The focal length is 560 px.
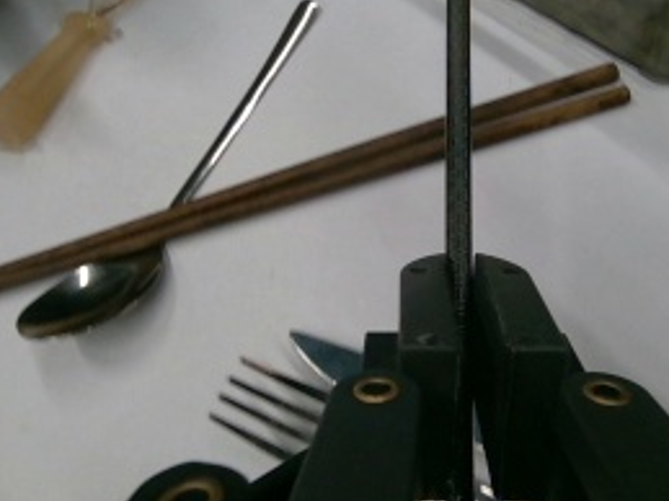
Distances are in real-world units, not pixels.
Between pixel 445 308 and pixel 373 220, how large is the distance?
0.116 m

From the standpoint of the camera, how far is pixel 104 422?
0.183 m

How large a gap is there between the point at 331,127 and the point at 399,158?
3.6cm

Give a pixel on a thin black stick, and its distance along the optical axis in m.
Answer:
(455, 104), 0.098 m

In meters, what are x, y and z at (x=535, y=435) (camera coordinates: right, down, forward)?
(0.026, 0.024, 0.069)

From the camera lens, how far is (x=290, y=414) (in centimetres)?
16.7

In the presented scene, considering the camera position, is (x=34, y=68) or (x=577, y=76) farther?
(x=34, y=68)

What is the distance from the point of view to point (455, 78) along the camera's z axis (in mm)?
98

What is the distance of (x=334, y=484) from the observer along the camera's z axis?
0.052 meters

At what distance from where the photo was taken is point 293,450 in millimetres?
161

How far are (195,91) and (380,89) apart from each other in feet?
0.277

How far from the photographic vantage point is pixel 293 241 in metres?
0.200

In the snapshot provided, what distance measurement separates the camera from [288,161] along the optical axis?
0.722 feet

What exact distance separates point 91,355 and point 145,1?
197 millimetres

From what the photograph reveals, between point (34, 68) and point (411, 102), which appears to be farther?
point (34, 68)

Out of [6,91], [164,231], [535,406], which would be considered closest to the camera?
[535,406]

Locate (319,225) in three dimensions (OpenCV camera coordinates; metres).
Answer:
(-0.005, -0.009, 0.200)

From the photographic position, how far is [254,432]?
167 millimetres
